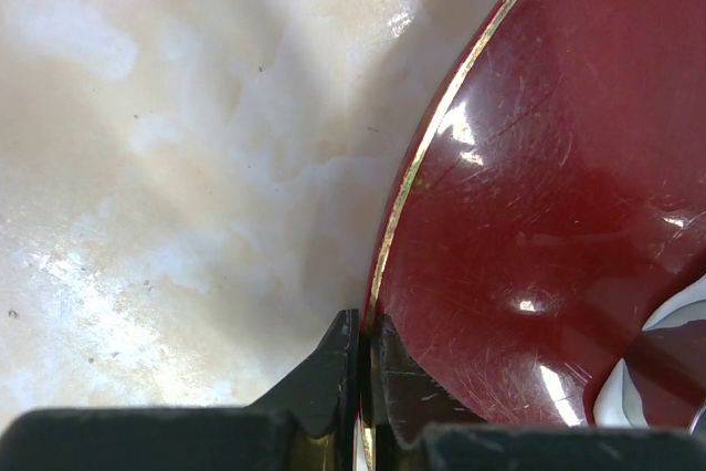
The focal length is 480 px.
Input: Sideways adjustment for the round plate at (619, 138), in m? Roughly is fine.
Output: 0.08 m right
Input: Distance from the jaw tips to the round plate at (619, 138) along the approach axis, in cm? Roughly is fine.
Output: About 5 cm
